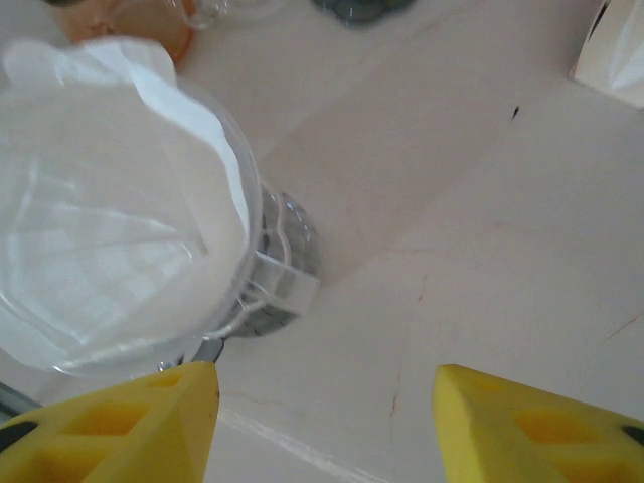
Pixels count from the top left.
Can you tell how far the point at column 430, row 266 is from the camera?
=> approx. 11.2 inches
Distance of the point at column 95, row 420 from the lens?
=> approx. 2.7 inches
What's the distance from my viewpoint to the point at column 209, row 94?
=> approx. 12.8 inches
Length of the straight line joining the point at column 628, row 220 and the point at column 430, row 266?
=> approx. 5.5 inches
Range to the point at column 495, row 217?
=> approx. 11.1 inches
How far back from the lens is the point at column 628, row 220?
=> approx. 10.7 inches
